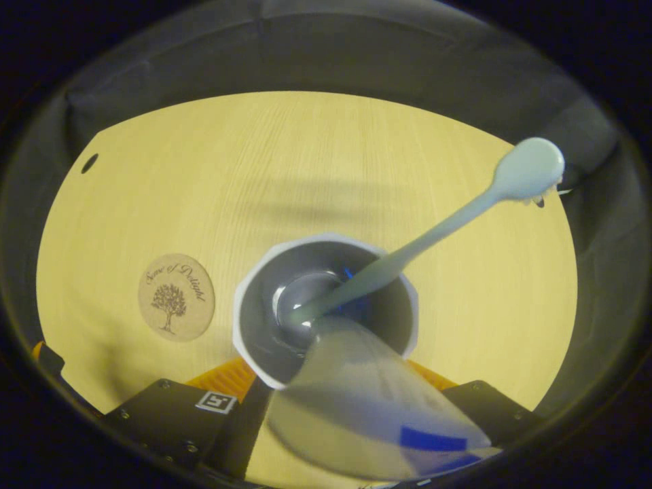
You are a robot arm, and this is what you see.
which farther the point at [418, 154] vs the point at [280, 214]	the point at [418, 154]
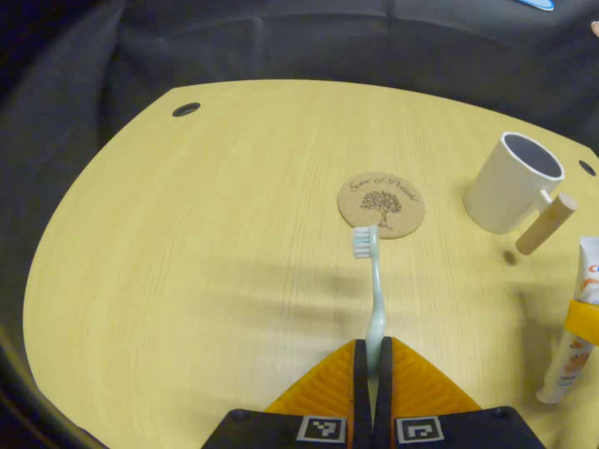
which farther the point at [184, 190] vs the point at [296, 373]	the point at [184, 190]
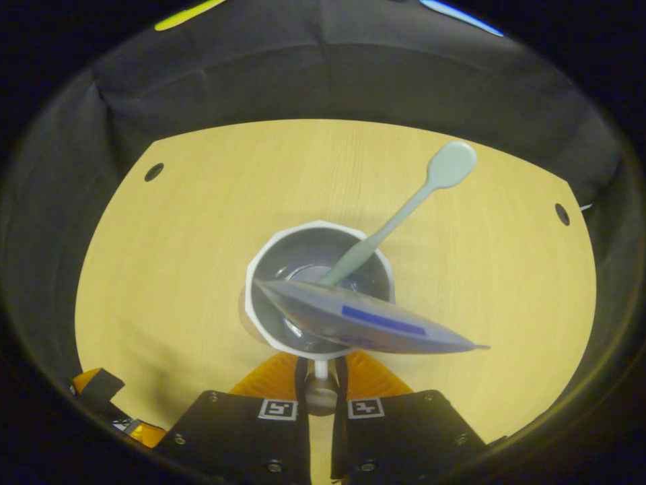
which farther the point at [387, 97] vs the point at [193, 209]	the point at [387, 97]
